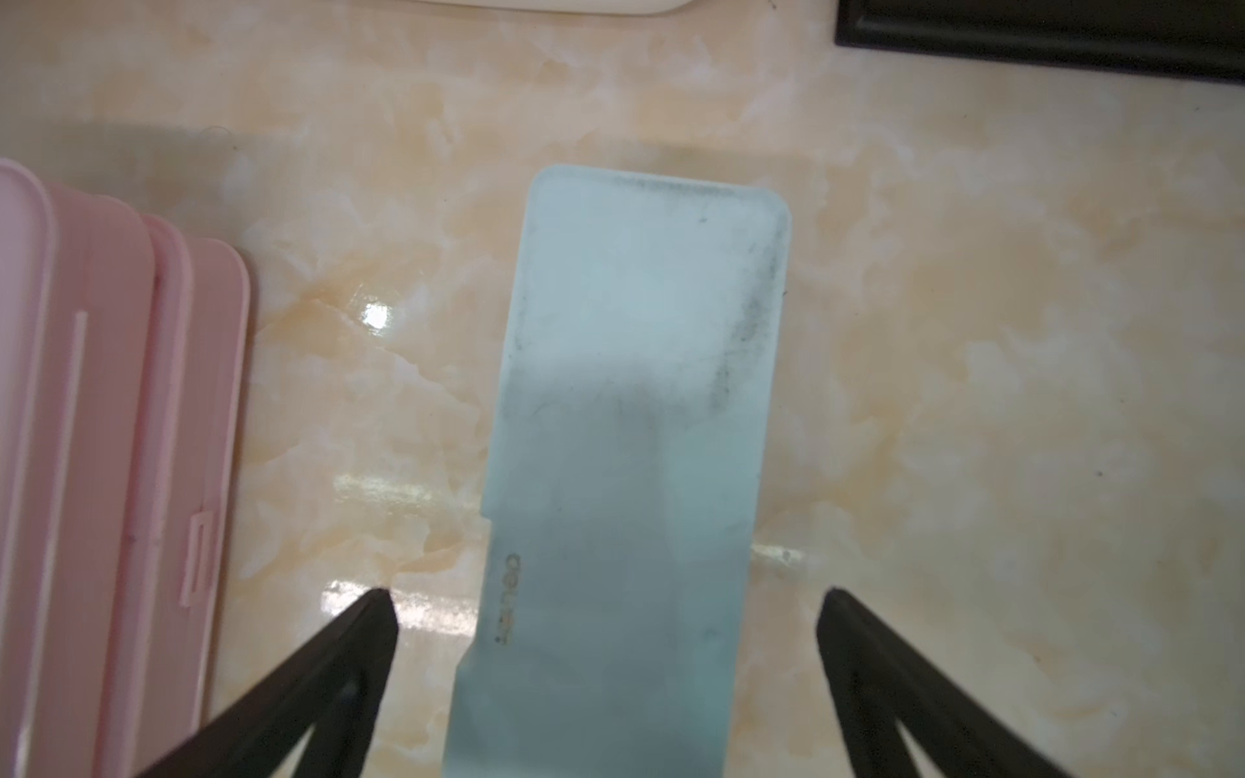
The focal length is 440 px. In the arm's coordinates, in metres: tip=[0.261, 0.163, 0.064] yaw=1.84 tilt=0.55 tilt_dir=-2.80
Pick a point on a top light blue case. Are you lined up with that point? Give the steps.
Top light blue case: at (640, 405)
Going straight down, the gripper lands at: (613, 614)
Error right in the picture ≈ 0.006 m
Error up in the picture ≈ 0.045 m
Picture right, in the arm's axes = (cos(yaw), sin(yaw)) = (cos(1.84), sin(1.84)) = (-0.266, 0.964)
Picture up, in the arm's axes = (-sin(yaw), cos(yaw)) = (-0.964, -0.266)
Move = error right × picture right + error up × picture up = 0.006 × (-0.266, 0.964) + 0.045 × (-0.964, -0.266) = (-0.045, -0.006) m
Goal = tip + move = (0.261, 0.163) + (-0.045, -0.006) = (0.216, 0.157) m
Length of the move = √((-0.045)² + (-0.006)²) = 0.045 m
Lined up (within 0.02 m)? 0.045 ≥ 0.02, so no
